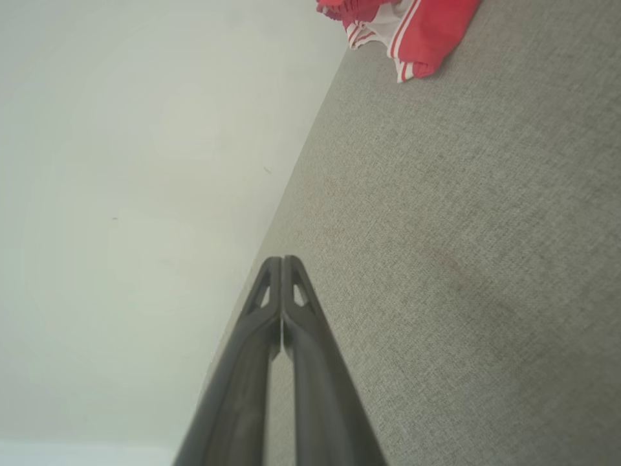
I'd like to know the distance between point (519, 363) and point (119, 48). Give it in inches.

About 24.3 in.

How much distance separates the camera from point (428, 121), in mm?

About 222 mm.

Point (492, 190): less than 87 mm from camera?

No.

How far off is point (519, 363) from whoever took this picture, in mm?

About 128 mm.

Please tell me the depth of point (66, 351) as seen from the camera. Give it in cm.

About 66.0 cm.

